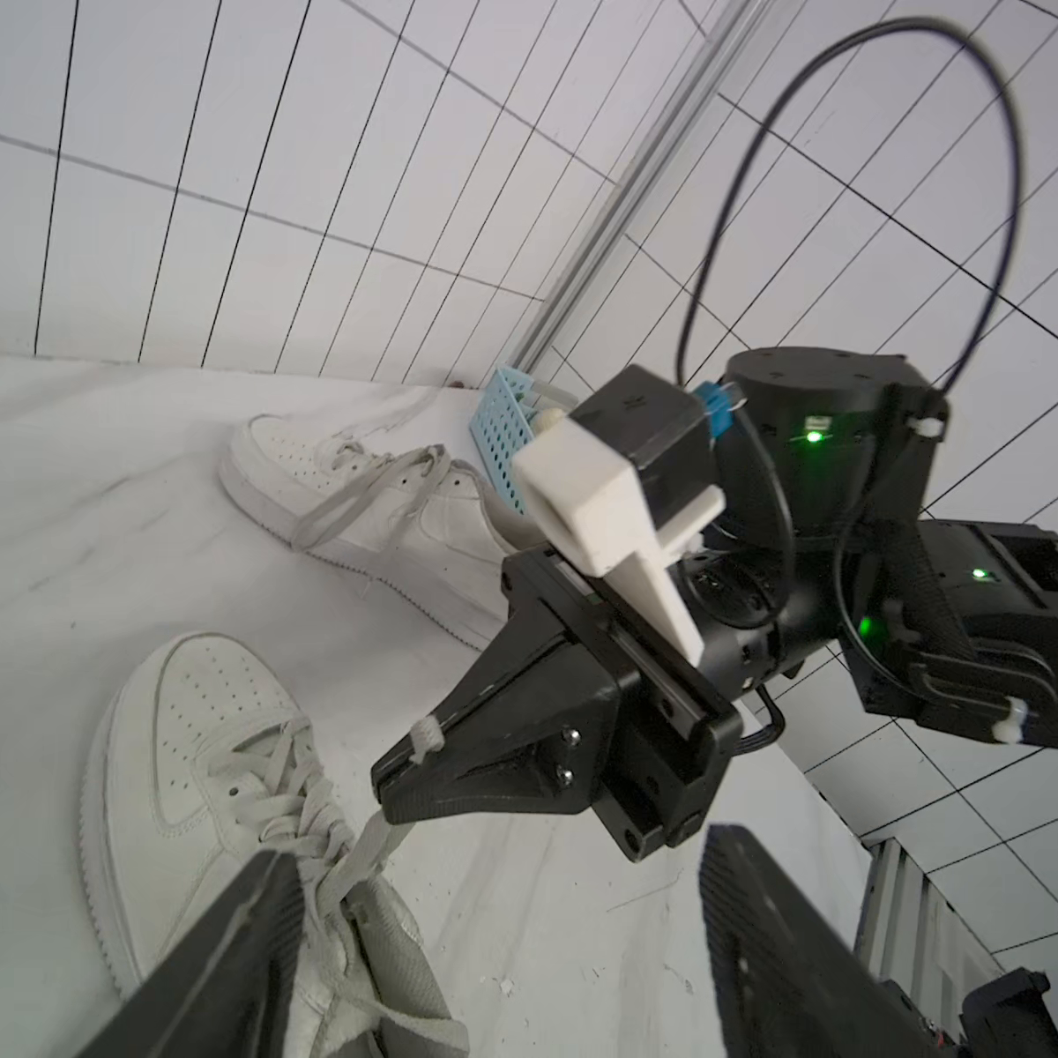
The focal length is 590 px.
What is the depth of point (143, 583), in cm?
36.7
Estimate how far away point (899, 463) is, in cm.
19.7
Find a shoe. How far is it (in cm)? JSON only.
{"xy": [405, 519], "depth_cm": 42.8}
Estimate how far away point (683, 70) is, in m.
0.66
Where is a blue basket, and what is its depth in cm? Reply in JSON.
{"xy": [499, 420], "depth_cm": 65.9}
